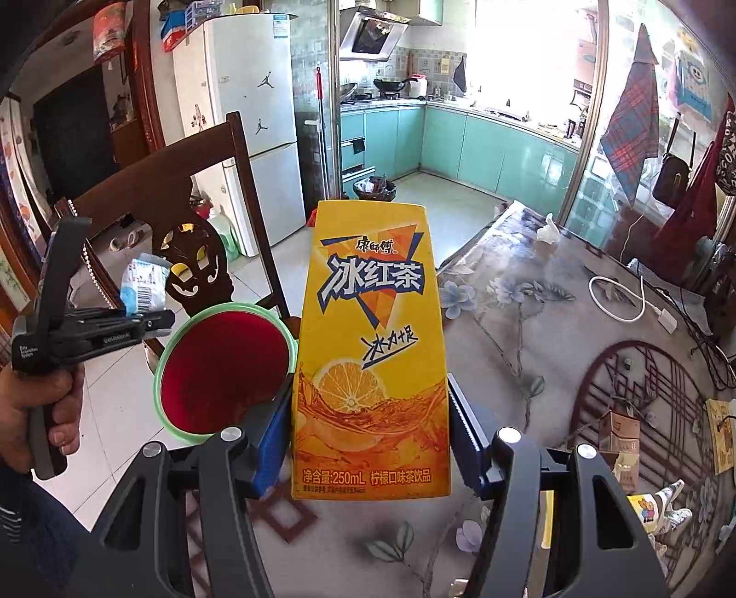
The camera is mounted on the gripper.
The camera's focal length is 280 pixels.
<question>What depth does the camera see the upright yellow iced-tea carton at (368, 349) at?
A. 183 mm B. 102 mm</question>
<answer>B</answer>
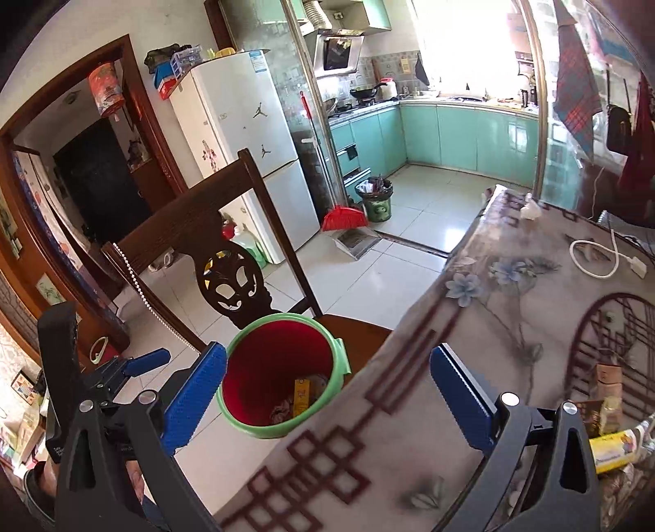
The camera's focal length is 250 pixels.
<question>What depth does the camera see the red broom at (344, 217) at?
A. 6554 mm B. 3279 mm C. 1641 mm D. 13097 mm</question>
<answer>C</answer>
